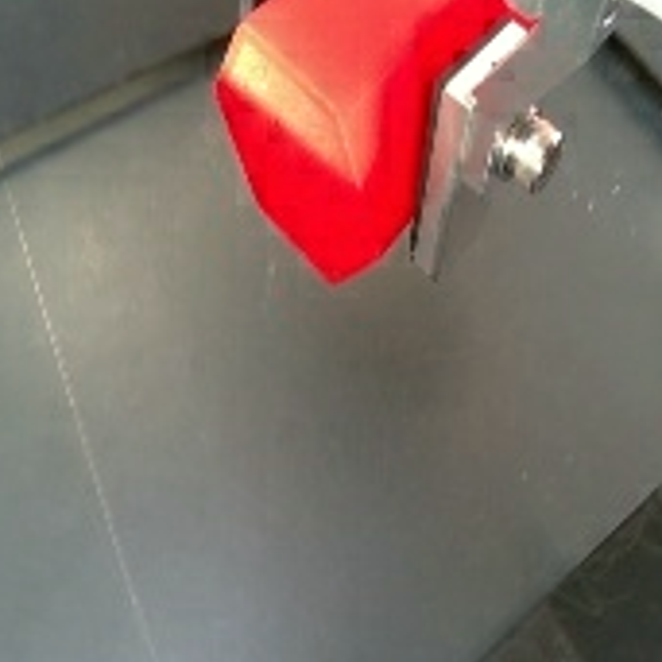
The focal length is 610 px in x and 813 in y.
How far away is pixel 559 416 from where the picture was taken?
8.01 inches

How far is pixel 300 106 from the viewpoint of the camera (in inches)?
4.48

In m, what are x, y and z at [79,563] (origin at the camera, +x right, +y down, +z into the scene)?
(-0.075, 0.052, 0.182)

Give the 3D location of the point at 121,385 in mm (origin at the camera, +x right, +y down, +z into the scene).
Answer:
(-70, 13, 203)

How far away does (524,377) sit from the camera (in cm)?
20.8

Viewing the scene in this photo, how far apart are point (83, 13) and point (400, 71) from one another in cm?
17.3

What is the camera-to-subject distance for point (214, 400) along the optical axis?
0.202 m

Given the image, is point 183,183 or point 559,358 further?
point 183,183

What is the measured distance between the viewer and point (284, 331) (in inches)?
8.35

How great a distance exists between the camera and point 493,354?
0.211 metres

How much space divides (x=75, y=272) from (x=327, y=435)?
4.06 inches

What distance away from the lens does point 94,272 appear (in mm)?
219

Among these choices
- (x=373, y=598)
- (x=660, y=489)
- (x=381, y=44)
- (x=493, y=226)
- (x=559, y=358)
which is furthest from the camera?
(x=493, y=226)

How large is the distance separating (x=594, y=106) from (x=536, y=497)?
0.138 meters

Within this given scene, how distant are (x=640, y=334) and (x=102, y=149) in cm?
21.2

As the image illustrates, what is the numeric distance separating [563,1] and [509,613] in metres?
0.132

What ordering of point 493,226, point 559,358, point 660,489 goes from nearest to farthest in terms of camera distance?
point 660,489 < point 559,358 < point 493,226

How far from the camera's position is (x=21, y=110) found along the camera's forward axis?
9.15 inches

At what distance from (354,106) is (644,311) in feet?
0.510

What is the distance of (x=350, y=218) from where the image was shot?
123 millimetres

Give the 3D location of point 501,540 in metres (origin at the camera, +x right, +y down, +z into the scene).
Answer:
(0.051, 0.047, 0.188)

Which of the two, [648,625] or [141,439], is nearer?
[648,625]

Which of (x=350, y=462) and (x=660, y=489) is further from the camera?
(x=350, y=462)
